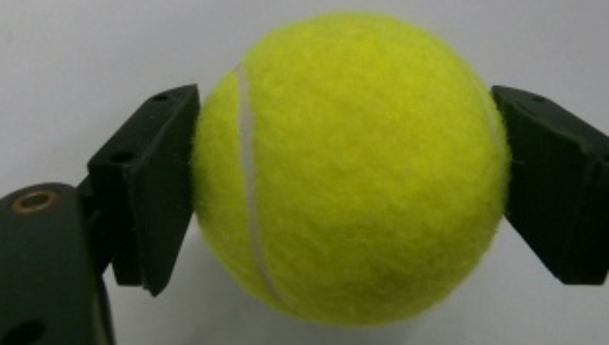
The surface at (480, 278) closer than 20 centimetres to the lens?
Yes.
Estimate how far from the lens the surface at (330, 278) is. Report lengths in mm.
Roughly 82 millimetres.
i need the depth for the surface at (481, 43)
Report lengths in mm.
Roughly 184 millimetres.
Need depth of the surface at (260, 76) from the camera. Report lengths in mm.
Roughly 85 millimetres.
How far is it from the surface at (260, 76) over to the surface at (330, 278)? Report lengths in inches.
Roughly 1.7 inches.
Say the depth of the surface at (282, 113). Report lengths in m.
Roughly 0.080 metres.
